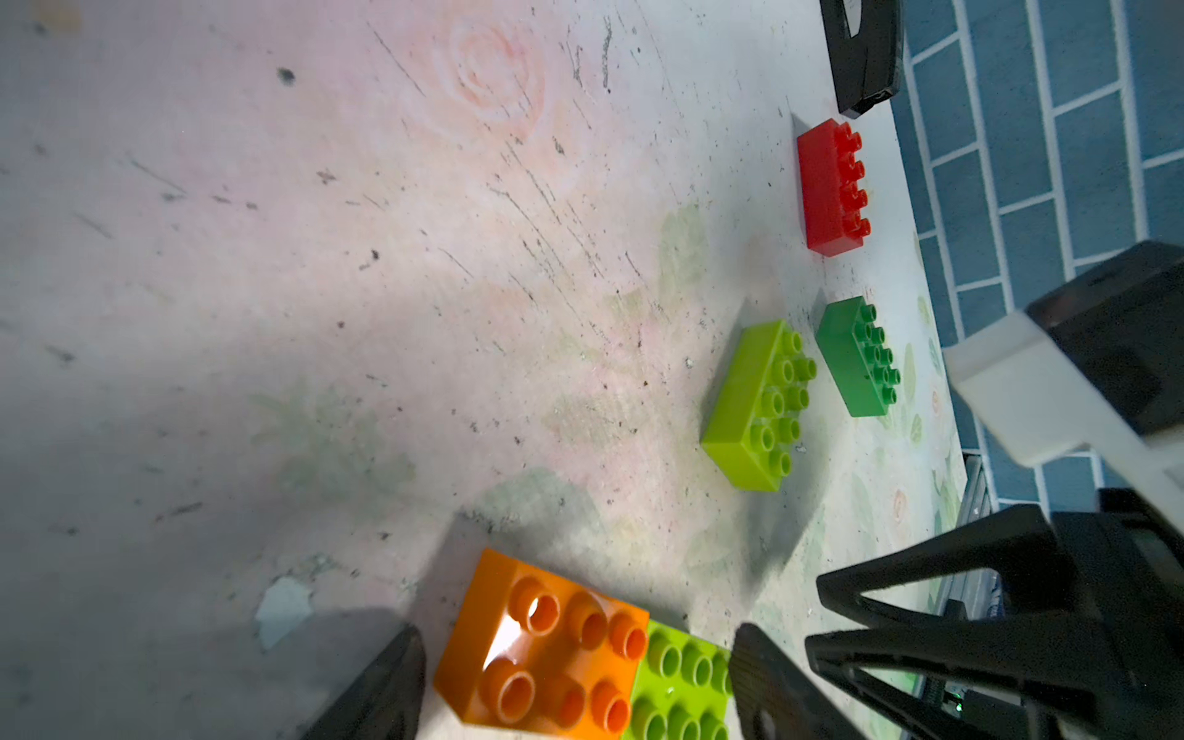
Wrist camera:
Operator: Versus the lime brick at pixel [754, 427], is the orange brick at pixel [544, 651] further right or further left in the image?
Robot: left
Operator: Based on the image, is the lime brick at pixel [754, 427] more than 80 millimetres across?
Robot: no
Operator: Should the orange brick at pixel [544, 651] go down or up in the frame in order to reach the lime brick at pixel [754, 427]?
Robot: up
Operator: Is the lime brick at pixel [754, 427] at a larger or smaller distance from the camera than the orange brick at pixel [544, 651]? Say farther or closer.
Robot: farther
